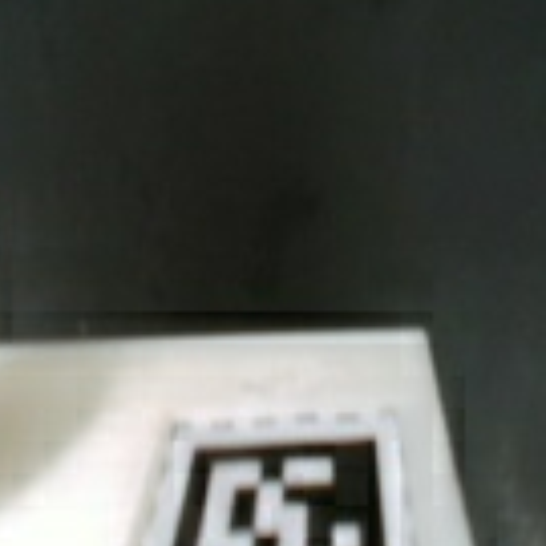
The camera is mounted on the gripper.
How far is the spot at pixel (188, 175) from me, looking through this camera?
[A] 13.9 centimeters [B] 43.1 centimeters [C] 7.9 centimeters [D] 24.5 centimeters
A
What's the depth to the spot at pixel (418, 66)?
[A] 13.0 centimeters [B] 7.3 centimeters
A
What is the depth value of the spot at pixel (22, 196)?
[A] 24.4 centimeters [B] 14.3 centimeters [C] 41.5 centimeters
B
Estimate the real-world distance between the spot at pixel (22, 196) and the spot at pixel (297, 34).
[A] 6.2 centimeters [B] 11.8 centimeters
A
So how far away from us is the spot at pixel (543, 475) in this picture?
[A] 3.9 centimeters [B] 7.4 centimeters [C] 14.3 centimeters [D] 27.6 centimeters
C
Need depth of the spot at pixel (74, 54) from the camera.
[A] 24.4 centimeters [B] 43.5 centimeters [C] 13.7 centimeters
C
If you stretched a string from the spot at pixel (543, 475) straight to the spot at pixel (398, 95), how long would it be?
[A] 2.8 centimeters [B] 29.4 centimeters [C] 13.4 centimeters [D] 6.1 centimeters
D
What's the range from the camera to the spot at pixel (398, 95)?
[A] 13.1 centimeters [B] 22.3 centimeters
A
